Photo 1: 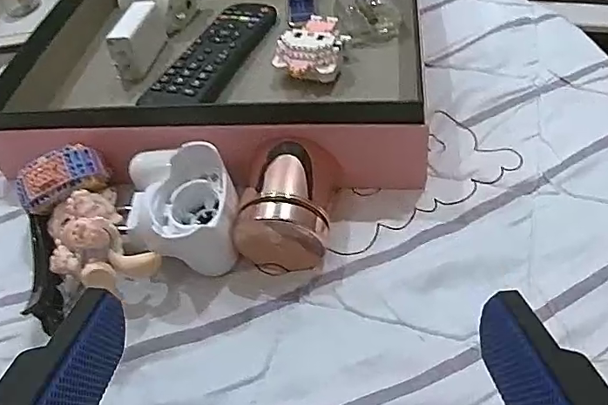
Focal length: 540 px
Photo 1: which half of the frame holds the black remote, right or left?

Left.

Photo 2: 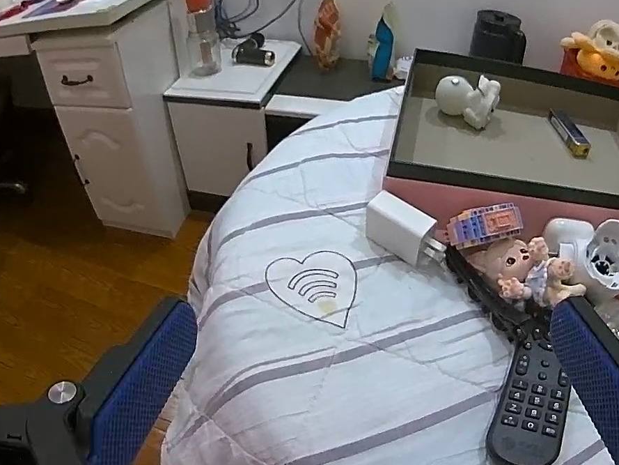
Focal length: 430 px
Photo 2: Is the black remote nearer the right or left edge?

Right.

